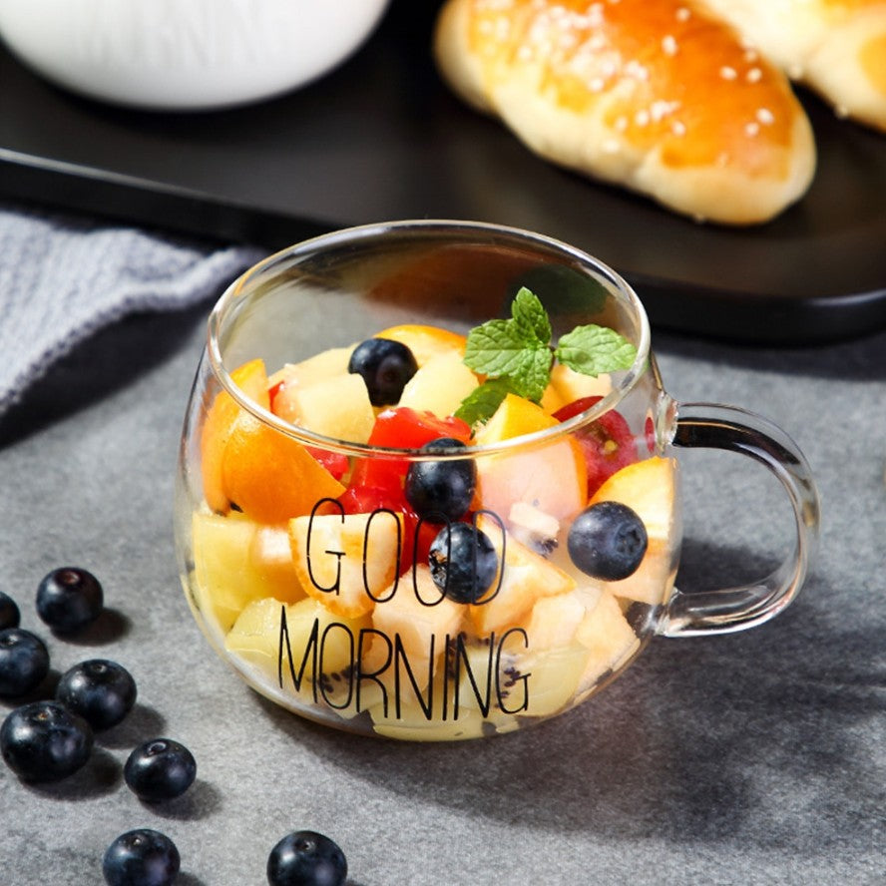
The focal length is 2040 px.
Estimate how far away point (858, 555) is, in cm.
49.5
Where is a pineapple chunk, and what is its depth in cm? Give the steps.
Pixel: (239, 566)
Edges: (193, 543), (302, 597)
Size in the image = sqrt((302 - 193)**2 + (597 - 543)**2) = 122 px
Actual size ~ 2.5 cm
Depth = focal length * actual size / size in the image = 2040 * 2.5 / 122 = 41.8 cm
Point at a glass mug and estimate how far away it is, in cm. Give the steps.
Pixel: (439, 565)
Edges: (185, 430), (803, 570)
Size in the image = sqrt((803 - 185)**2 + (570 - 430)**2) = 634 px
Actual size ~ 12.9 cm
Depth = focal length * actual size / size in the image = 2040 * 12.9 / 634 = 41.5 cm
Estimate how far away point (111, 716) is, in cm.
43.7
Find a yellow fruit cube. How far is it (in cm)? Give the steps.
Pixel: (294, 640)
Edges: (226, 636), (356, 645)
Size in the image = sqrt((356 - 226)**2 + (645 - 636)**2) = 130 px
Actual size ~ 2.6 cm
Depth = focal length * actual size / size in the image = 2040 * 2.6 / 130 = 40.8 cm
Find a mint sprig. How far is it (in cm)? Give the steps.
Pixel: (533, 356)
Edges: (471, 368), (623, 336)
Size in the image = sqrt((623 - 471)**2 + (368 - 336)**2) = 155 px
Actual size ~ 3.3 cm
Depth = focal length * actual size / size in the image = 2040 * 3.3 / 155 = 43.4 cm
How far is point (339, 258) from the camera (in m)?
0.465
